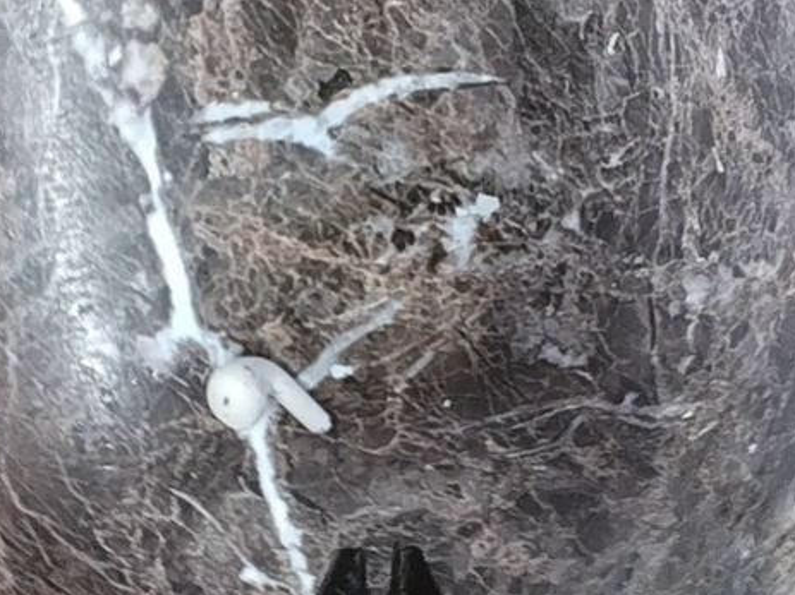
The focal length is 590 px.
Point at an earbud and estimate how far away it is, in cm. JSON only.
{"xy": [244, 388], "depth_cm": 13.6}
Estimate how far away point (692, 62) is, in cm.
14.6
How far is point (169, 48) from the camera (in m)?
0.121
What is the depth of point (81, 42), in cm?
11.6
